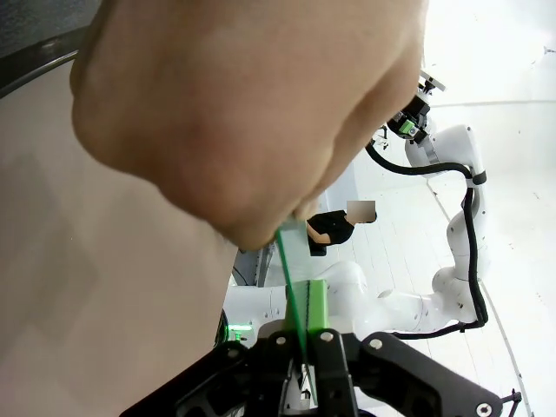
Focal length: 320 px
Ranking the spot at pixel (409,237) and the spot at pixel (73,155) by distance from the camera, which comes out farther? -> the spot at pixel (409,237)
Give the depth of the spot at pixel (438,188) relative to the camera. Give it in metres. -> about 4.521 m
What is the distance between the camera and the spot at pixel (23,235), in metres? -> about 0.170 m
